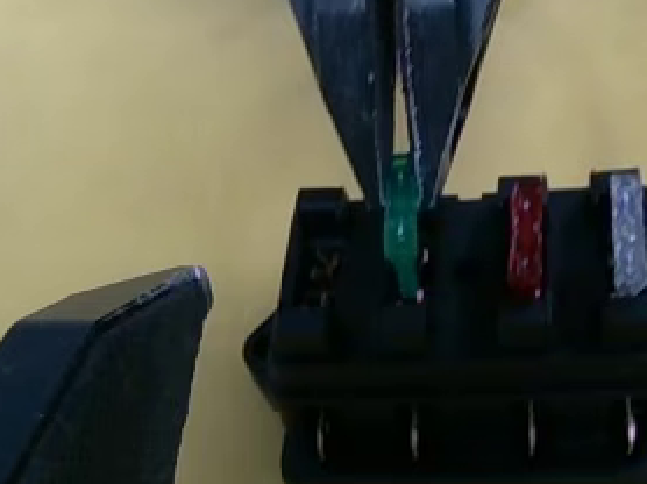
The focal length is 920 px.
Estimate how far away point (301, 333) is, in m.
0.133
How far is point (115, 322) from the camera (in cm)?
7.9
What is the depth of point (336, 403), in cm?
13.8
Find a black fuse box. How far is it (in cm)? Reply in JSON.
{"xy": [480, 389], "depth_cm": 13.3}
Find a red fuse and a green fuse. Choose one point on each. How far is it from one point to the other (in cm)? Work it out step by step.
Red fuse: pixel (527, 201), depth ≈ 13.5 cm
Green fuse: pixel (401, 191), depth ≈ 13.3 cm
Difference across the image ≈ 1.8 cm
Depth difference = 13.5 - 13.3 = 0.2 cm
Total distance = √(difference across the image² + depth difference²) = √(1.8² + 0.2²) = 1.8 cm
